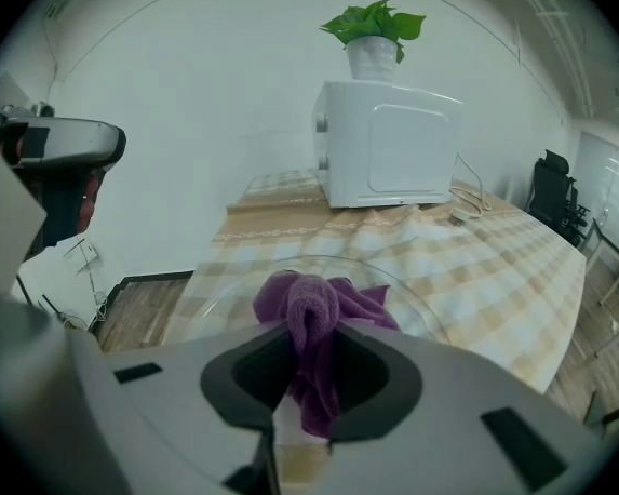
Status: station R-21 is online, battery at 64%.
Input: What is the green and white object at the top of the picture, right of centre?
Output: It is a leafy green plant in a white pot.
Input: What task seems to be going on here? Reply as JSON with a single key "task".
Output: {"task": "wiping a clear glass plate with a purple cloth"}
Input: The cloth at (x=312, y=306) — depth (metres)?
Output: 0.088
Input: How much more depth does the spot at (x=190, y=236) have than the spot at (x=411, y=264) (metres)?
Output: 0.917
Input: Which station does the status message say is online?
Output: Station R-21
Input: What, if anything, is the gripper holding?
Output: The gripper is holding a bunched-up purple cloth.
